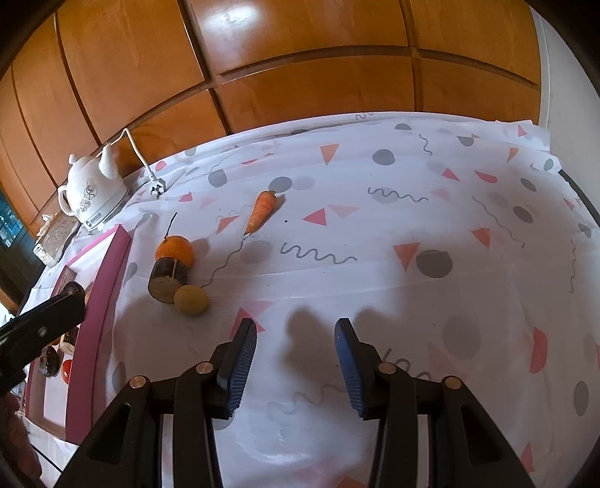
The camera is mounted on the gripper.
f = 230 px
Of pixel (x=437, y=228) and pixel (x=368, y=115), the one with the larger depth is pixel (x=368, y=115).
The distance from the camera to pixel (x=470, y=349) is 0.110m.
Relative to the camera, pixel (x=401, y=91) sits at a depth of 0.312m.
